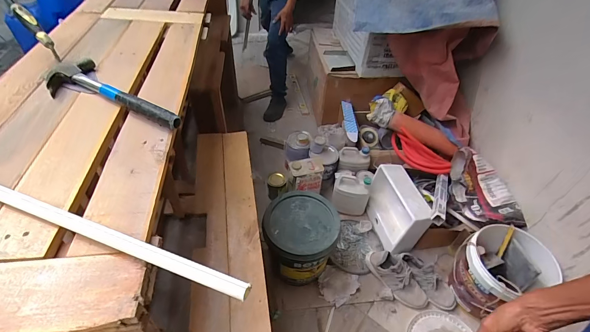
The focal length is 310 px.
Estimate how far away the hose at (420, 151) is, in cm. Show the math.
Opposite edges: (392, 133), (448, 173)
Actual size ≈ 38.8 cm
Size in the image = √((448 - 392)² + (173 - 133)²) = 69 px
Distance from the camera = focal length · actual size / size in the image = 310 · 38.8 / 69 = 174.3 cm
